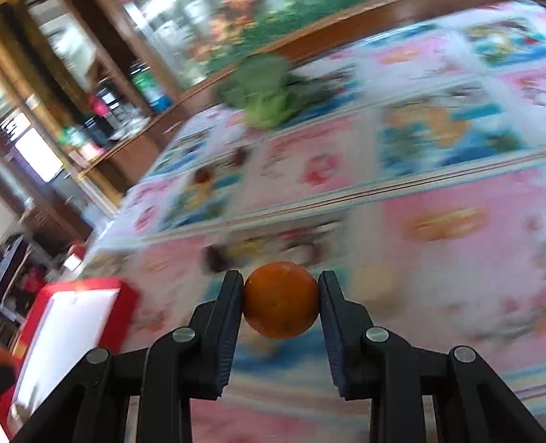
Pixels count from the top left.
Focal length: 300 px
* **the flowered tablecloth located at (452,242) vs point (415,62) nearer:** The flowered tablecloth located at (452,242).
* **viewer distance to point (387,232):** 18.8 centimeters.
* **point (318,103) distance from lens:** 38.2 centimeters.
